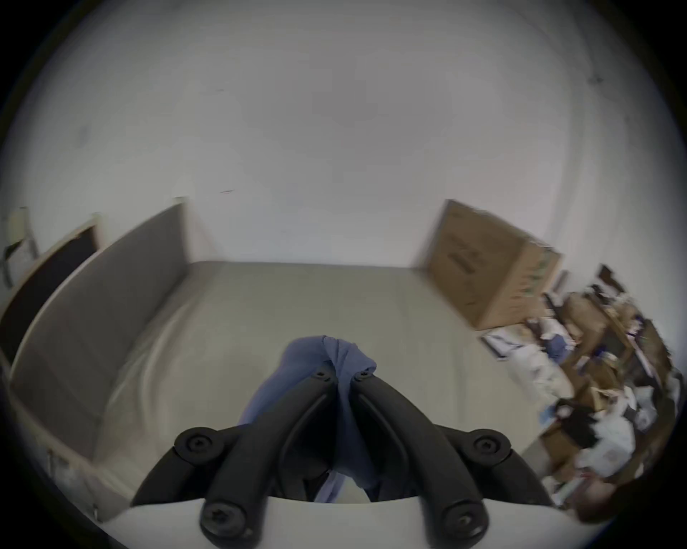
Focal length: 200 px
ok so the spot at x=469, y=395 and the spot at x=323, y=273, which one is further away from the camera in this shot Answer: The spot at x=323, y=273.
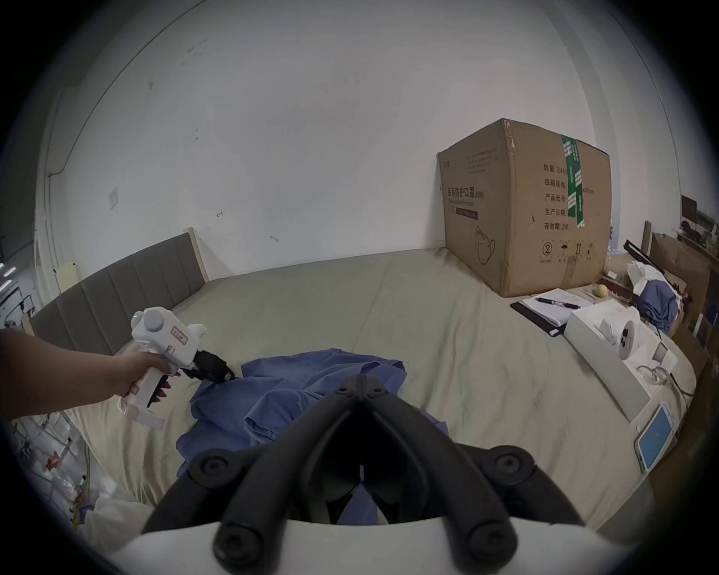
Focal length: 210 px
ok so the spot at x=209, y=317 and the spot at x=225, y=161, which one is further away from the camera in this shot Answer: The spot at x=225, y=161.
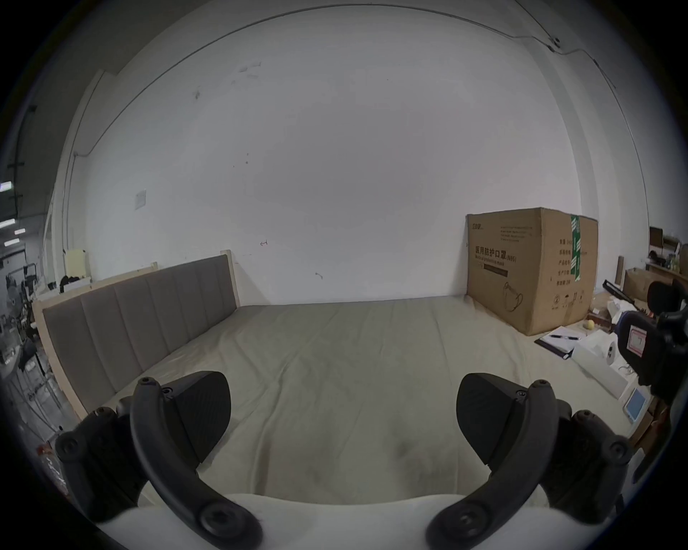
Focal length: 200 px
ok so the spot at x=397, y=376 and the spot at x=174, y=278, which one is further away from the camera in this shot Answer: The spot at x=174, y=278.
